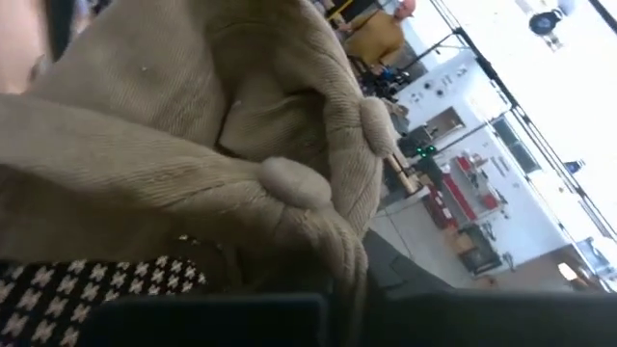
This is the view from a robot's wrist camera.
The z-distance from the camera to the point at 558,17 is 269.6 centimeters.
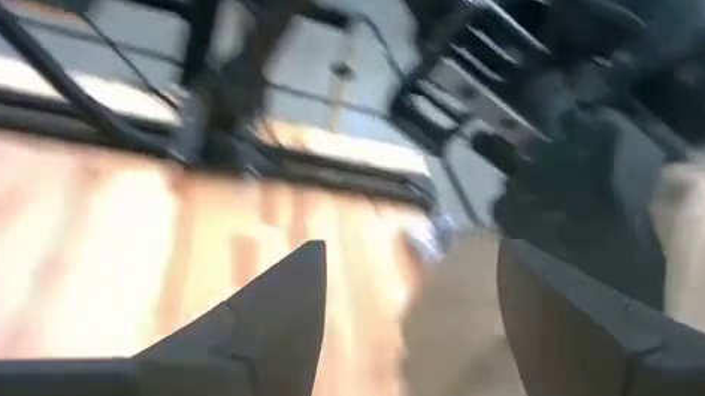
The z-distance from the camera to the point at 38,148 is 63.7 centimeters.
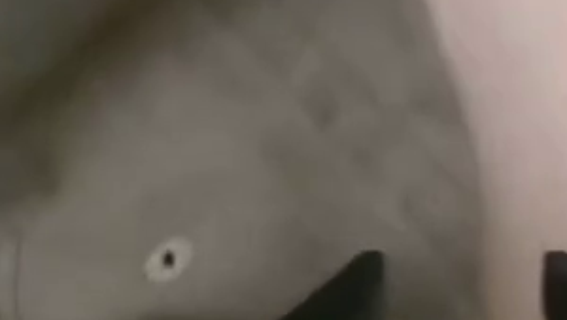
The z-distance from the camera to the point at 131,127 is 12.8 centimeters.
